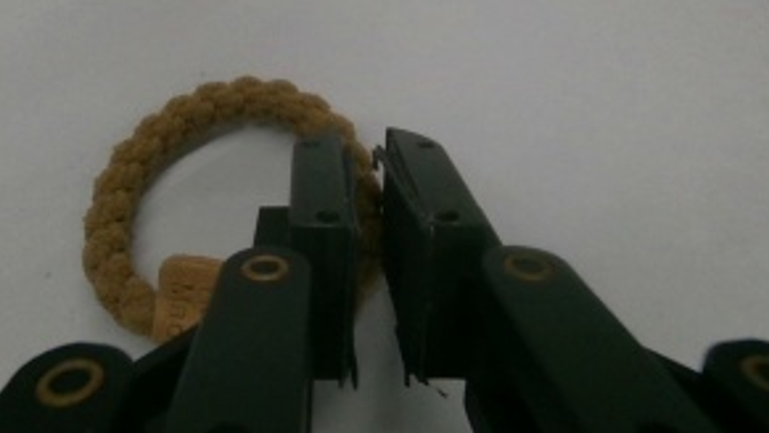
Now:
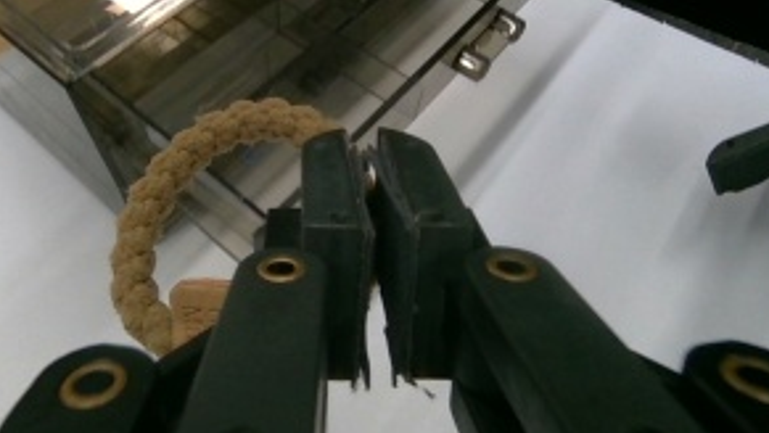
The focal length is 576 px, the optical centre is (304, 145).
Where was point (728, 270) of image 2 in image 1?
out of view
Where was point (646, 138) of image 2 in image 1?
out of view
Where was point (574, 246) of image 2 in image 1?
out of view
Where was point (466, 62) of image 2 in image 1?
out of view
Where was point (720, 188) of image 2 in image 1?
out of view
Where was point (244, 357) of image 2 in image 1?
on the gripper
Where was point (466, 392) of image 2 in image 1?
on the gripper
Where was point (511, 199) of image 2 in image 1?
out of view
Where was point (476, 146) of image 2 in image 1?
out of view
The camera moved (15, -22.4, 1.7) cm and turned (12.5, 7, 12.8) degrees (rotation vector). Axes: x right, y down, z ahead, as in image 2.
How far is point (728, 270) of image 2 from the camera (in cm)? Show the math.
In image 1: out of view, so can't triangulate
Depth ~ 24.0 cm
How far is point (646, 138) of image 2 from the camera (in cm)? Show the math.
In image 1: out of view, so can't triangulate
Depth ~ 28.1 cm
